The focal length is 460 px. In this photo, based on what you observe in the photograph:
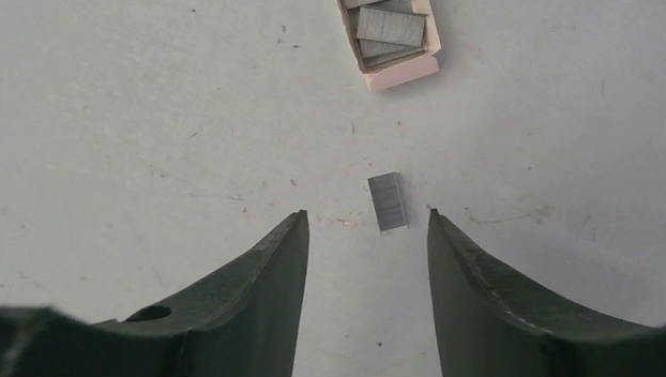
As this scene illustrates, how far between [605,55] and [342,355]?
185 millimetres

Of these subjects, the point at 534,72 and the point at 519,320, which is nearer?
the point at 519,320

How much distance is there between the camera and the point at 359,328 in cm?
22.7

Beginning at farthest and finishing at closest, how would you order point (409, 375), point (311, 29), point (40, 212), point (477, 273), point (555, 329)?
point (409, 375), point (40, 212), point (311, 29), point (477, 273), point (555, 329)

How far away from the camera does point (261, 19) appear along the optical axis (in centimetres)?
18.6

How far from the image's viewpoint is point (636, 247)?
21.4cm

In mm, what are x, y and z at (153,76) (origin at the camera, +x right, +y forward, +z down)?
(-73, 193, -46)

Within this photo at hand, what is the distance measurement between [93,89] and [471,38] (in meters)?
0.157

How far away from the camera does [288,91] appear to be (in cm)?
19.4

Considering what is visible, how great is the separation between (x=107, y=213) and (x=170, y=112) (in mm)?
54

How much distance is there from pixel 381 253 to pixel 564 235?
0.288 feet

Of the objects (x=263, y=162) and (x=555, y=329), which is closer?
(x=555, y=329)

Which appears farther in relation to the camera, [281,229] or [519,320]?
[281,229]

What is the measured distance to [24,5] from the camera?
7.31 inches

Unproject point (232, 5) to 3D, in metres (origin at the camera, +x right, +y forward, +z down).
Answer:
(-0.039, 0.184, -0.073)

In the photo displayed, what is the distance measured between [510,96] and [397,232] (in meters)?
0.078

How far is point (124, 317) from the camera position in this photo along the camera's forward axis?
0.226m

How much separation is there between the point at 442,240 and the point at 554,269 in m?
0.132

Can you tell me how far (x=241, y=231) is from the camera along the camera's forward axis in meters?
0.213

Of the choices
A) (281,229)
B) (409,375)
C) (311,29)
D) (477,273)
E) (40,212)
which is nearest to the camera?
(477,273)

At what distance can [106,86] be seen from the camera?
0.638ft

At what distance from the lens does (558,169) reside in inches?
7.98

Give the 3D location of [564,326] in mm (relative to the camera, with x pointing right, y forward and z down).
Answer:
(33, 63, 19)
